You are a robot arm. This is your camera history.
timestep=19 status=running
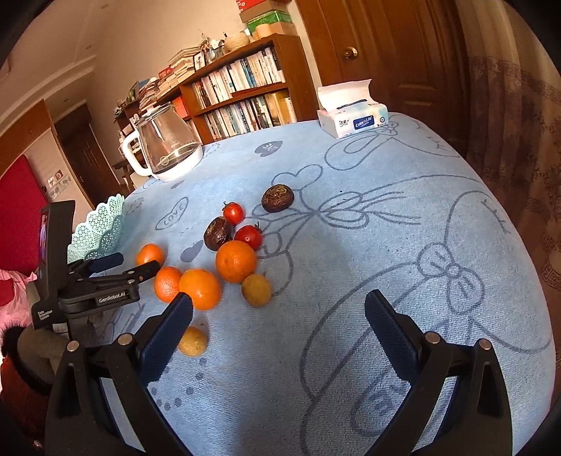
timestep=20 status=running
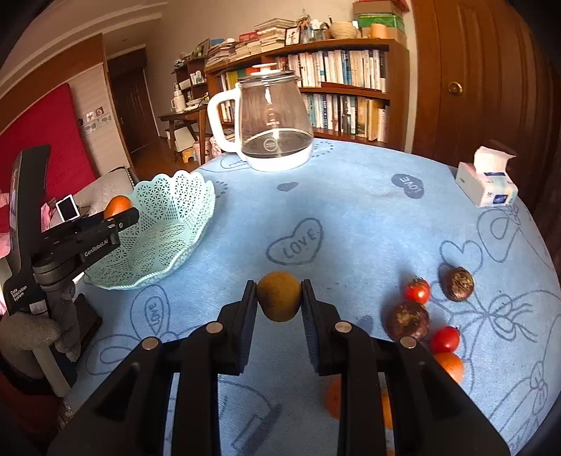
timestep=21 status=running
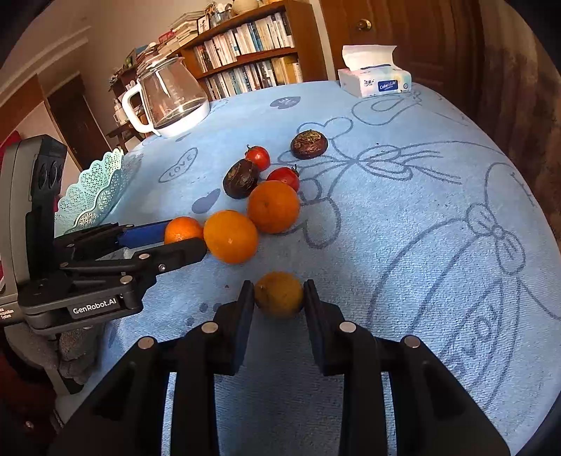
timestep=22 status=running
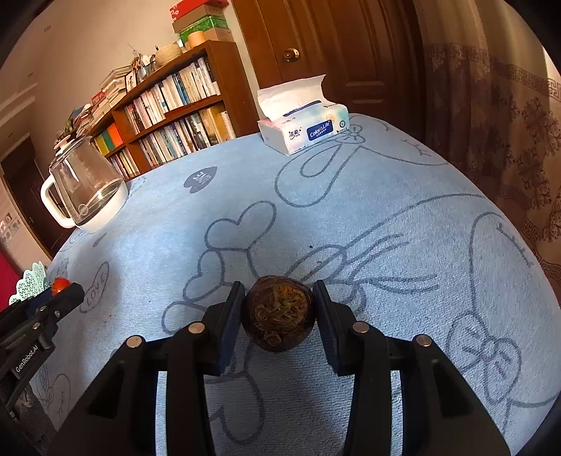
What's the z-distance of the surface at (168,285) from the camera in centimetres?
18.0cm.
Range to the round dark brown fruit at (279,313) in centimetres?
10.0cm.
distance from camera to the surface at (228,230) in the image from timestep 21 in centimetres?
14.2cm.
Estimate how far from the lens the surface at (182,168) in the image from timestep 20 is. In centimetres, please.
256.8cm.
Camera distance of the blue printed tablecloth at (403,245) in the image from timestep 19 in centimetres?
17.5cm.
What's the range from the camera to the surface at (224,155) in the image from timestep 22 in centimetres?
37.1cm.
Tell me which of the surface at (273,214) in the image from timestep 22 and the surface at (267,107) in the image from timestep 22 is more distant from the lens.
The surface at (267,107) in the image from timestep 22.
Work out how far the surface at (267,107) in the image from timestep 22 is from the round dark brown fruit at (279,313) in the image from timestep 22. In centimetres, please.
29.5cm.
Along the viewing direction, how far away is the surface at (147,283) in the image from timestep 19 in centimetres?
23.9cm.
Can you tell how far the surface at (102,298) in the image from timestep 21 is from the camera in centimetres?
7.6cm.
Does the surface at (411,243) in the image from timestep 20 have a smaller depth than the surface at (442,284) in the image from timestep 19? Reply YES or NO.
NO.
